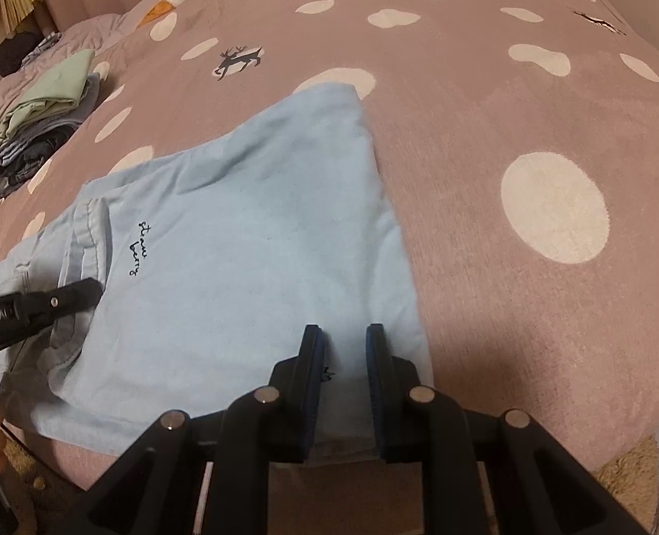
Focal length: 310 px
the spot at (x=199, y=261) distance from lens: 15.0 cm.
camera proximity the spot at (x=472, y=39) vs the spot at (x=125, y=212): The spot at (x=125, y=212).
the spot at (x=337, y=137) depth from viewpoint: 14.7 cm.
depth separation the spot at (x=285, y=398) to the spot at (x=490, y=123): 8.2 cm.
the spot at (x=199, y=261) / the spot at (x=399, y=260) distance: 9.9 cm.
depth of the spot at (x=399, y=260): 13.2 cm.
